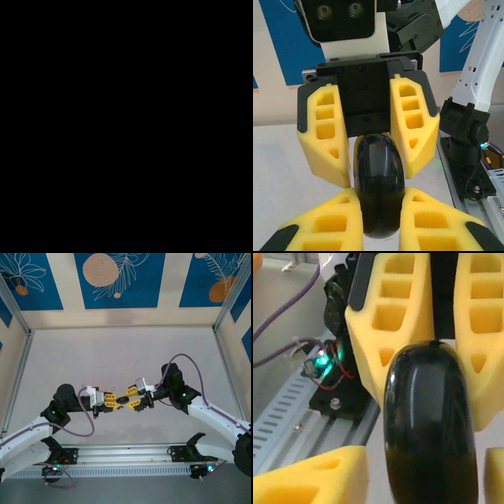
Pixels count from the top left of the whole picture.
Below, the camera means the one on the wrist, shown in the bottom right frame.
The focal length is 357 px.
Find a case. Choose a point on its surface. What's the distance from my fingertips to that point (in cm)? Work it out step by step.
Where the fingertips would meet: at (426, 463), depth ≈ 9.4 cm
Case: at (432, 454), depth ≈ 7.4 cm
Forward = object depth − fingertip depth = 7.4 − 9.4 = -2.0 cm
Right of the fingertips ≈ 0.1 cm
Down from the fingertips ≈ -0.9 cm
Straight-line distance = √(forward² + right² + down²) = √((-2.0)² + 0.1² + (-0.9)²) = 2.2 cm
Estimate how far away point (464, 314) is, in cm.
11.2
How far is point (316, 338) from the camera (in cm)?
54.6
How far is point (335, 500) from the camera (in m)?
0.065
